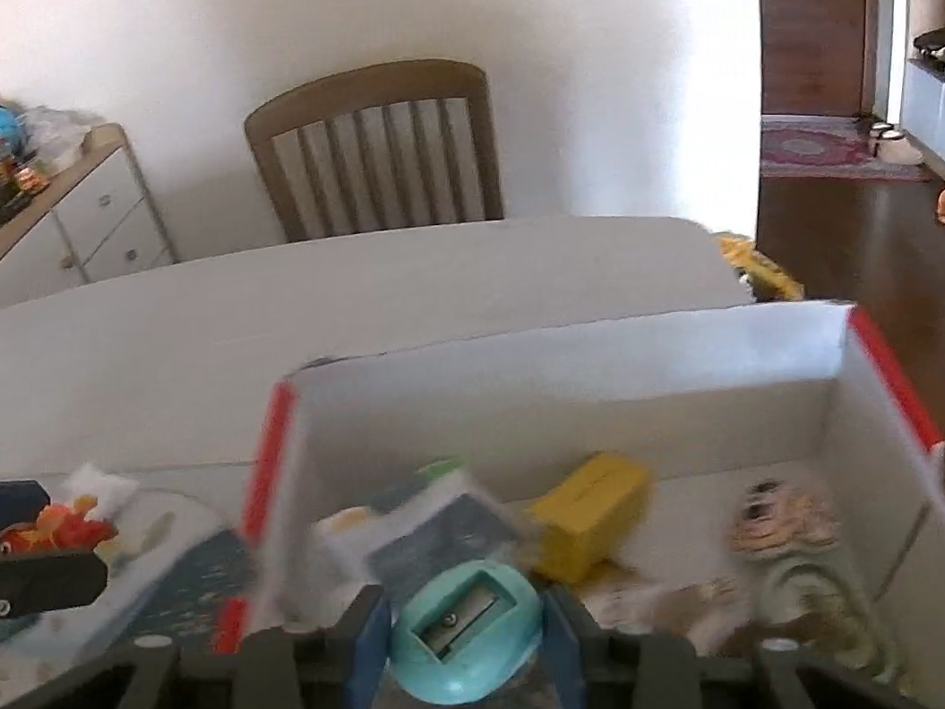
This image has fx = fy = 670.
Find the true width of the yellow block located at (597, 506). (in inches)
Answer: 1.6 inches
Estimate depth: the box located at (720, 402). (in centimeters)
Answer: 30.3 centimeters
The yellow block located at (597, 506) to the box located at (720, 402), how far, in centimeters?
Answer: 8.1 centimeters
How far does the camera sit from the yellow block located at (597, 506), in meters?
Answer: 0.287 meters
